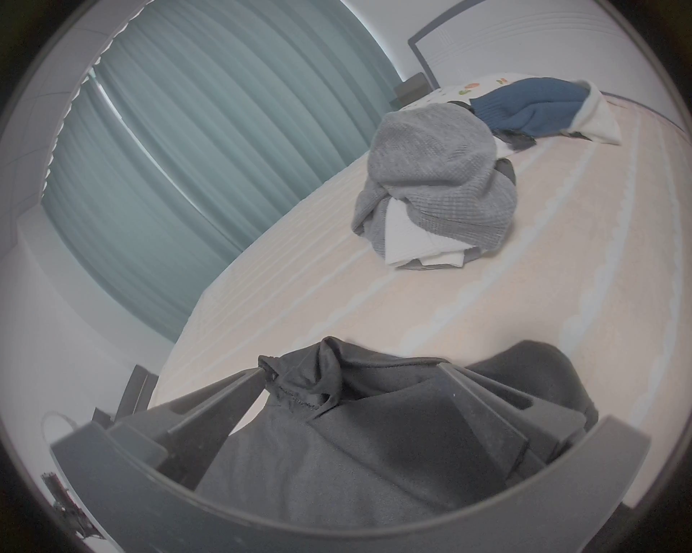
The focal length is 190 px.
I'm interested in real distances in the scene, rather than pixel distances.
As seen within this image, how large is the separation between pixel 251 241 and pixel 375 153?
1354 millimetres

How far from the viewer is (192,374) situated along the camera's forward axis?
0.347 metres

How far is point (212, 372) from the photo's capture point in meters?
0.291

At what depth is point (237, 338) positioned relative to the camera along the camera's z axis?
0.313 metres

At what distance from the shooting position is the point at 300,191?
3.956 feet

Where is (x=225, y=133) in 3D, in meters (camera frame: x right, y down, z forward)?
(-0.764, -0.915, 0.874)

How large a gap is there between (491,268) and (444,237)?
48 mm

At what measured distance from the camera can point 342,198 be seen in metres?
0.500

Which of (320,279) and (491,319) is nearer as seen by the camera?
(491,319)

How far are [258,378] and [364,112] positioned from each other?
151.5cm

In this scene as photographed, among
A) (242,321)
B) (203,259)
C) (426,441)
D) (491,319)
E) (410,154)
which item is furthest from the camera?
(203,259)

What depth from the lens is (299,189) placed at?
1198 millimetres

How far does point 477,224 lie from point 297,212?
2.487ft

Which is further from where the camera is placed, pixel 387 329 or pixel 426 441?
pixel 387 329

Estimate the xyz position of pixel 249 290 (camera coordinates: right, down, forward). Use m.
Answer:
(-0.253, 0.036, 0.457)

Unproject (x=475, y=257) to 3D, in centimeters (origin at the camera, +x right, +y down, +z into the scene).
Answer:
(11.4, -1.7, 14.4)

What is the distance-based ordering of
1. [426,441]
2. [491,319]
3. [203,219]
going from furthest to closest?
[203,219], [491,319], [426,441]

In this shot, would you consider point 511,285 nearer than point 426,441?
No

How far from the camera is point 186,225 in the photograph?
1116 millimetres

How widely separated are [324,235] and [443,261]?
27.8 centimetres

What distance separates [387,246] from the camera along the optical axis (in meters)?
0.185

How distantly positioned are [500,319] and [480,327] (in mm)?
15

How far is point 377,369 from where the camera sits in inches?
4.89
